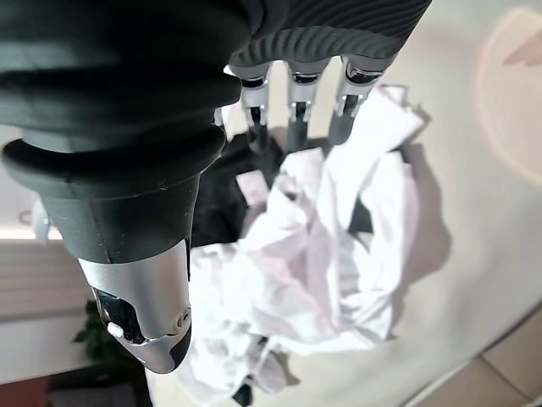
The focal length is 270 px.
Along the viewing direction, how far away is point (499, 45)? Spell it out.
Twenty-four centimetres.
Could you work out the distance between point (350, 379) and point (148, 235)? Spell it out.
Forty-two centimetres.
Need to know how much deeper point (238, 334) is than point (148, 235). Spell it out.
Thirty-two centimetres.
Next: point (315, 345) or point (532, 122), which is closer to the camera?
Point (532, 122).
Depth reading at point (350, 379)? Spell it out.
Thirty-eight centimetres.
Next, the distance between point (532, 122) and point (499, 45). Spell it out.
Eight centimetres.
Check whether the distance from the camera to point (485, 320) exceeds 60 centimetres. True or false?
False.
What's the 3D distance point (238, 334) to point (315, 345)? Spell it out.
Eleven centimetres.
